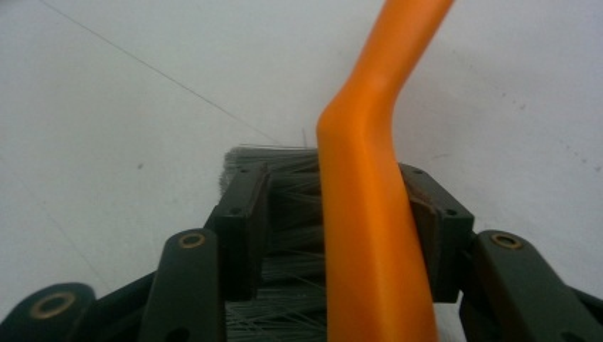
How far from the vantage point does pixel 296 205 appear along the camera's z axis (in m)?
0.113

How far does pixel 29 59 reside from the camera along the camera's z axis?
0.208 m

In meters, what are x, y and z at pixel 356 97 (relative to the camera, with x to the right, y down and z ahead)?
(0.017, -0.023, 0.096)

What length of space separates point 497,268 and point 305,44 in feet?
0.486

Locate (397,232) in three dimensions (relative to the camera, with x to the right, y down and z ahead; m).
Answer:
(0.024, 0.015, 0.076)

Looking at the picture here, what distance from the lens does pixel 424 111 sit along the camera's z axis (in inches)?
5.56

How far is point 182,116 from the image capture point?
163 millimetres

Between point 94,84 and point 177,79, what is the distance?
0.055m

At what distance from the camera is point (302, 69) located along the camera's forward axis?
0.164 metres

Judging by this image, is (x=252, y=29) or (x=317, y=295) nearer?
(x=317, y=295)

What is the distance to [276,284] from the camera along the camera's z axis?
0.099 m

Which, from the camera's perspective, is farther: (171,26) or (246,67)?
(171,26)

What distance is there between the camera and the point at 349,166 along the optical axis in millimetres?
85

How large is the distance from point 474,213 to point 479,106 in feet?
0.167

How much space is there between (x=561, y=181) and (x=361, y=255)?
9.8cm

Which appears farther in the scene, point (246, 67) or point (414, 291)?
point (246, 67)

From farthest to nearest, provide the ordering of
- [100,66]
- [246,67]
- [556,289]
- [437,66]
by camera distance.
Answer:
[100,66], [246,67], [437,66], [556,289]

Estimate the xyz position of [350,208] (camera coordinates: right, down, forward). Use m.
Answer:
(0.013, 0.010, 0.079)

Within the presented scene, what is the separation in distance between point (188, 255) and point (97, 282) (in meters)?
0.096

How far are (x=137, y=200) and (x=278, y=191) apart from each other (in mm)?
75

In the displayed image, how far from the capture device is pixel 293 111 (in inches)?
6.03

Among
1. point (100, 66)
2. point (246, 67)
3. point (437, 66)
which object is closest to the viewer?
point (437, 66)

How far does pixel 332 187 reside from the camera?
0.280 feet
